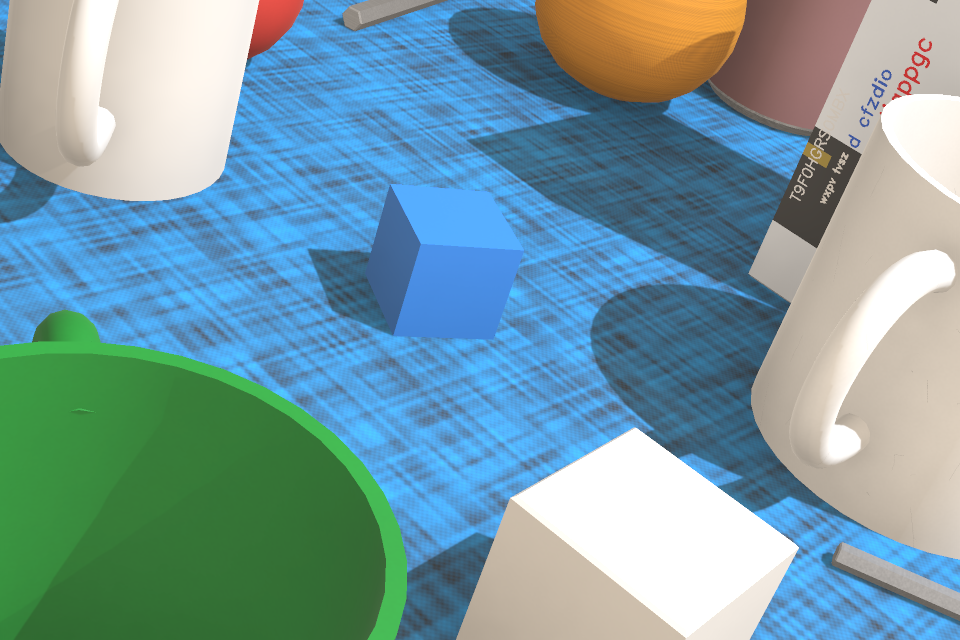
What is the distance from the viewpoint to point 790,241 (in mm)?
455

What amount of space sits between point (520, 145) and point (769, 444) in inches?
6.31

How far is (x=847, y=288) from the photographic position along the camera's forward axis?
36.2cm

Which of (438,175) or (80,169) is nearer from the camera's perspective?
(80,169)

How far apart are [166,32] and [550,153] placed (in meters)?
0.17

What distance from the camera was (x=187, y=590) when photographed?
0.794 feet

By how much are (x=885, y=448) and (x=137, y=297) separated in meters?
0.19

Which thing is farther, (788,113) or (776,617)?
(788,113)

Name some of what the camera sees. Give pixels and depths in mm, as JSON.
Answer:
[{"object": "block", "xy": [442, 262], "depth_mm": 373}]

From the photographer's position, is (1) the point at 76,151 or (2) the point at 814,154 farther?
(2) the point at 814,154

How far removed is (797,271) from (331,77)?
0.17 m

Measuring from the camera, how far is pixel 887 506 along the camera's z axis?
366 millimetres

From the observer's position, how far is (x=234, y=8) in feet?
1.26

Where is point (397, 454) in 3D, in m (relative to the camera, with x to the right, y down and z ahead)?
(-0.020, 0.032, 0.342)

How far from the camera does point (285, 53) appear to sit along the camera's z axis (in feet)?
1.68

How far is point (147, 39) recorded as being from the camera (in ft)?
1.23

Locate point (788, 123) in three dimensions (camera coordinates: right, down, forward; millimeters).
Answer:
(123, -79, 576)

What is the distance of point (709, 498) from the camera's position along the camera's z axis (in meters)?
0.29
